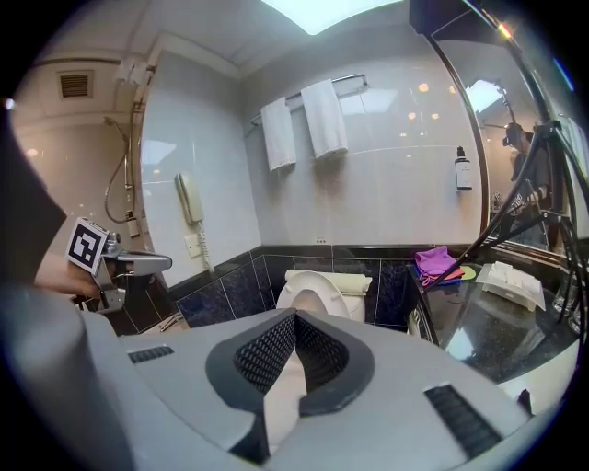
- the upright seat at (313, 297) depth: 53.9 cm.
- est. distance the surface at (271, 110) to the surface at (350, 230): 68.7 cm.
- depth of the surface at (251, 115): 66.3 cm.
- the upright seat at (313, 297)–the surface at (277, 281) distance: 43.0 cm.
